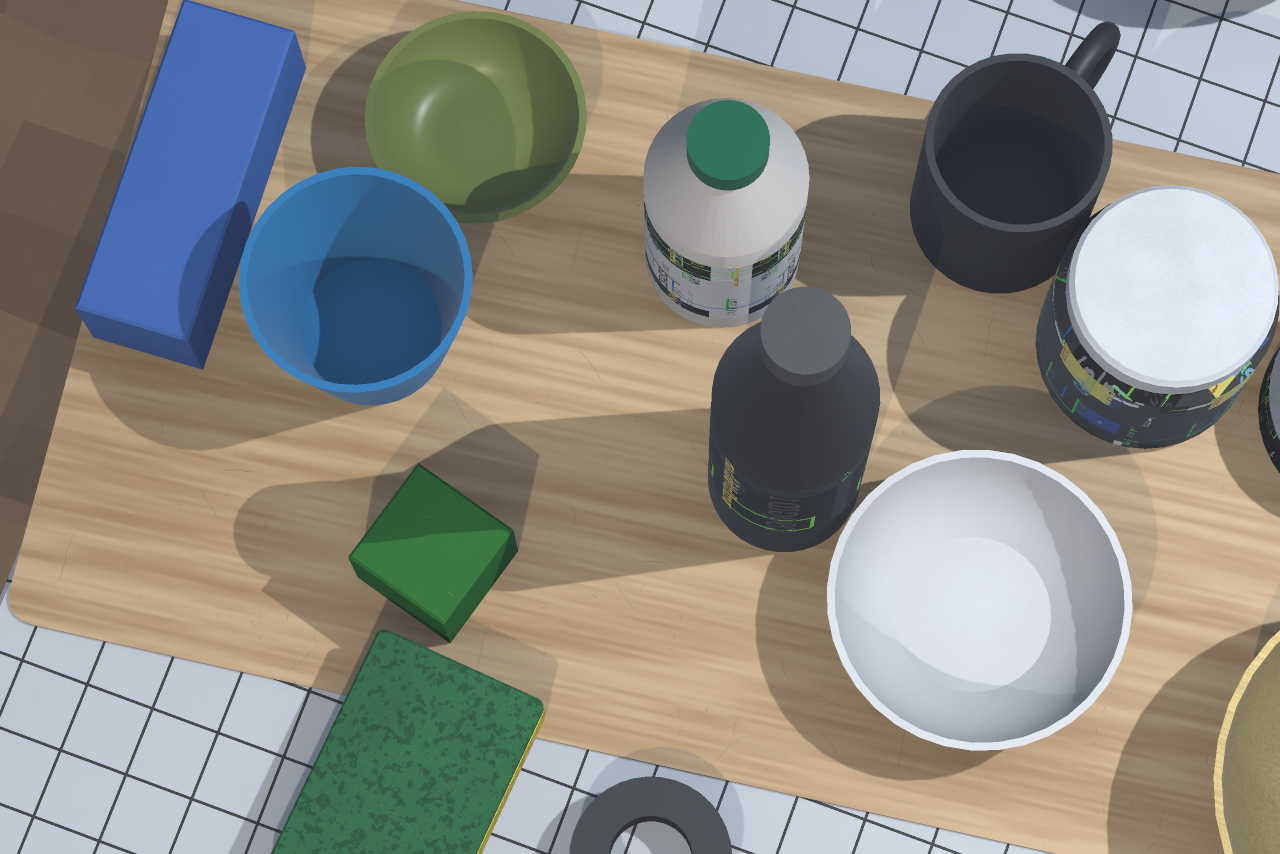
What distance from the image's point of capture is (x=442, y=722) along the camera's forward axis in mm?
1341

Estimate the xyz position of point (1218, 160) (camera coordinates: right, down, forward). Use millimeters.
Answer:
(232, -107, 1417)

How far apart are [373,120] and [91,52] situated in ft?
2.493

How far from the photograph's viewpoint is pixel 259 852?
1.358 m

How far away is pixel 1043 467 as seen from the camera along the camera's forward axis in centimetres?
135.0

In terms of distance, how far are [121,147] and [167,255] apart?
2.480 ft

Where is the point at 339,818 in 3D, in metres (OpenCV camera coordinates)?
(-0.114, 0.148, 1.334)

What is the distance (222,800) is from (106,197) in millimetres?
797

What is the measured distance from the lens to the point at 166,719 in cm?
137.0

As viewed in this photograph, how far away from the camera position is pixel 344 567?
1382 millimetres

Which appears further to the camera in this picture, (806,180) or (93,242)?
(93,242)

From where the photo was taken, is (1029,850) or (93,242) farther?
(93,242)

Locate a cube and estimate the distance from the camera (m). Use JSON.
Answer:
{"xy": [434, 552], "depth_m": 1.337}

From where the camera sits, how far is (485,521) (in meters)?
1.339

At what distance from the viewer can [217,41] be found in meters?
1.380

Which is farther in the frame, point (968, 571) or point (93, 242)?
point (93, 242)

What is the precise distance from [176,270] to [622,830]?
275mm

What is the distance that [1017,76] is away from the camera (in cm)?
135.1

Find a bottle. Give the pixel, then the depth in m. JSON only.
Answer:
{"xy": [724, 211], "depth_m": 1.284}
